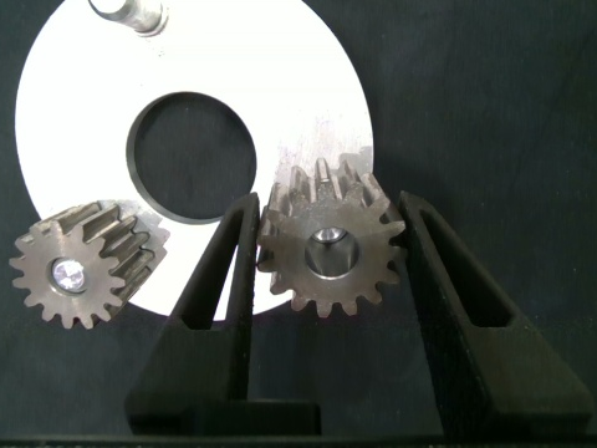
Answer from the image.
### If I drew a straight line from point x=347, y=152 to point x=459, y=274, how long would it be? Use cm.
7.2

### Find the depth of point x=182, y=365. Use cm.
6.9

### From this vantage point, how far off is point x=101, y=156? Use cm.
15.6

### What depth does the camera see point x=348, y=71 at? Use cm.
14.4

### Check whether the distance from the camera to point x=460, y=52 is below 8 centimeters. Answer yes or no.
no

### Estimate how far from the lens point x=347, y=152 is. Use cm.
15.2

